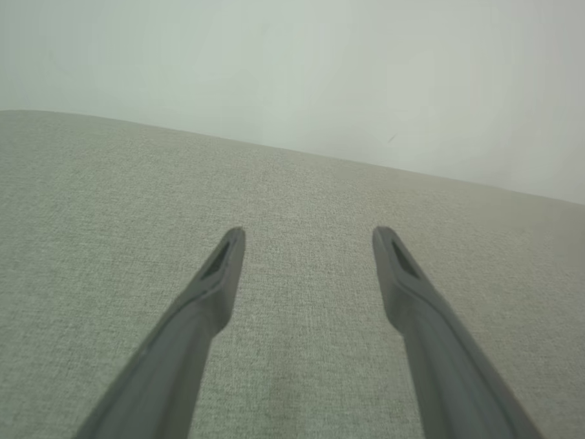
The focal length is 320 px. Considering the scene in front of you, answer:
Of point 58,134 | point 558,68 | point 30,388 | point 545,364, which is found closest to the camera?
point 30,388

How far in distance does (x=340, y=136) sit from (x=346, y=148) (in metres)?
0.03

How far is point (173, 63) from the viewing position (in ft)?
1.72

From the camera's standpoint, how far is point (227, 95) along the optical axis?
55.5cm

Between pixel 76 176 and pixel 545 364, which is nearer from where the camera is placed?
pixel 545 364

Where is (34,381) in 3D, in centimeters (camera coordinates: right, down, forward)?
(-12.3, 7.8, 14.7)

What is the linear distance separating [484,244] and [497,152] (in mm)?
443

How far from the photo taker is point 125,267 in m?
0.20

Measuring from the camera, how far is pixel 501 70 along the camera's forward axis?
0.55 m

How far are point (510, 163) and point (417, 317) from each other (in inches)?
29.43

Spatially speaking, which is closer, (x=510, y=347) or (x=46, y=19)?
(x=510, y=347)

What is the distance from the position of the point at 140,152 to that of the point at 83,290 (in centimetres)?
19.1

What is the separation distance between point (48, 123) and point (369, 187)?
1.265 ft

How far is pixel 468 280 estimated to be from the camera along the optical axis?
25.5 centimetres

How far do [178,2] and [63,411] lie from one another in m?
0.54

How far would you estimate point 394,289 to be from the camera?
0.08 m

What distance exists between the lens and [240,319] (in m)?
0.19

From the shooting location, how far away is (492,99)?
0.58 meters

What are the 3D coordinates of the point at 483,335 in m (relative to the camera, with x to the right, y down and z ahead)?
(0.137, 0.083, 0.214)

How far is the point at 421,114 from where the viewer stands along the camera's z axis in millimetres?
589

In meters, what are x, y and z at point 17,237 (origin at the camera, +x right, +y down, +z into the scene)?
(-0.183, 0.012, 0.210)

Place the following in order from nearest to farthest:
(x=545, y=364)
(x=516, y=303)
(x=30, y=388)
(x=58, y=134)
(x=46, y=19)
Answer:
(x=30, y=388), (x=545, y=364), (x=516, y=303), (x=58, y=134), (x=46, y=19)

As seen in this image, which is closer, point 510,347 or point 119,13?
point 510,347
